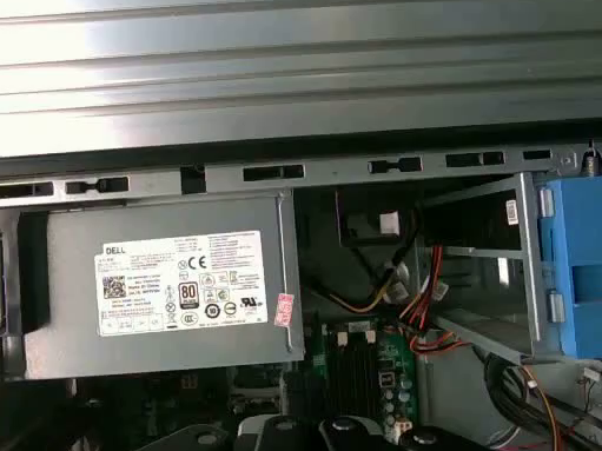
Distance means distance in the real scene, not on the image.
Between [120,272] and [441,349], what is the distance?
0.799 feet

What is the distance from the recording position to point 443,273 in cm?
37.1

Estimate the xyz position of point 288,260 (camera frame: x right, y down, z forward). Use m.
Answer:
(-0.006, 0.016, 0.216)

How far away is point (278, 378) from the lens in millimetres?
347

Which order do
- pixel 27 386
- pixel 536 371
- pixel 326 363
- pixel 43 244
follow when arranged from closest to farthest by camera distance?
1. pixel 43 244
2. pixel 27 386
3. pixel 326 363
4. pixel 536 371

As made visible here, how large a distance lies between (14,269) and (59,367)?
0.163 ft

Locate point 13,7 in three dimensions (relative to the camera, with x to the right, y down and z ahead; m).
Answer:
(-0.238, -0.180, 0.364)

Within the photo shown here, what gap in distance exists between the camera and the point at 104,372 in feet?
0.684

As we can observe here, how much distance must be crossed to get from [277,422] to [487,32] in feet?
1.275

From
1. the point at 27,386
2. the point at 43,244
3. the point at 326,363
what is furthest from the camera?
the point at 326,363

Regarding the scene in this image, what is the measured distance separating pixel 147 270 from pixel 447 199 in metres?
0.204

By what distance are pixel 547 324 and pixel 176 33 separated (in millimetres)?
334

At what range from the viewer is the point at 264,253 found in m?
0.215

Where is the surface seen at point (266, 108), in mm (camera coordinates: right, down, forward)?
(-28, -95, 378)

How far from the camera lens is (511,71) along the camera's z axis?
39.4 centimetres

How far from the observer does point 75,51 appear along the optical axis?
1.206ft

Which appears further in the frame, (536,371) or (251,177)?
(536,371)

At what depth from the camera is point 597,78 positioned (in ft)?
1.308

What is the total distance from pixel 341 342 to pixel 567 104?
0.273m

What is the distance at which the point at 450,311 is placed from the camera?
0.348 m

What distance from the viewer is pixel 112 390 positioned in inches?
13.45

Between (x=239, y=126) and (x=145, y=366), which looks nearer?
(x=145, y=366)

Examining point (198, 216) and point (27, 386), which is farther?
point (27, 386)
